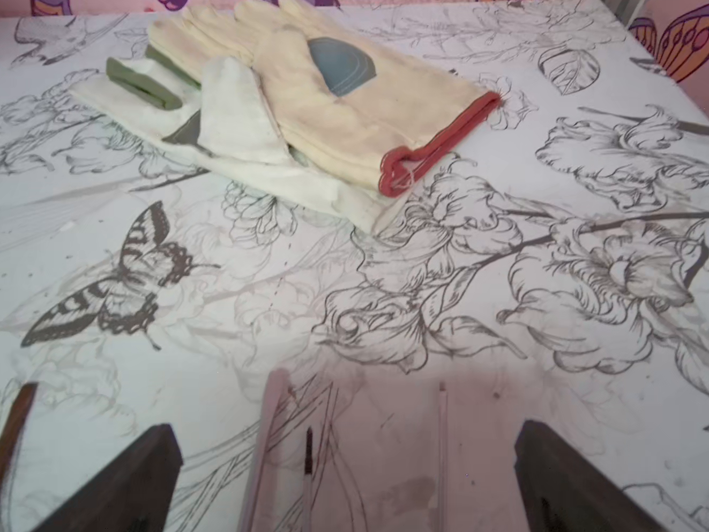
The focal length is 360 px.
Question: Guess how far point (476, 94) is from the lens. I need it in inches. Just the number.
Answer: 9.6

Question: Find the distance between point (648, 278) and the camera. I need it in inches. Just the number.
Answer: 7.2

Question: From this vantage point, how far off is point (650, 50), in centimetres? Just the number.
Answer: 35.1

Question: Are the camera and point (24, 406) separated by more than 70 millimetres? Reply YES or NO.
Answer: YES.

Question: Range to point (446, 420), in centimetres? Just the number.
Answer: 15.1

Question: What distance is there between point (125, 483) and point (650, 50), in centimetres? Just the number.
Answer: 49.8

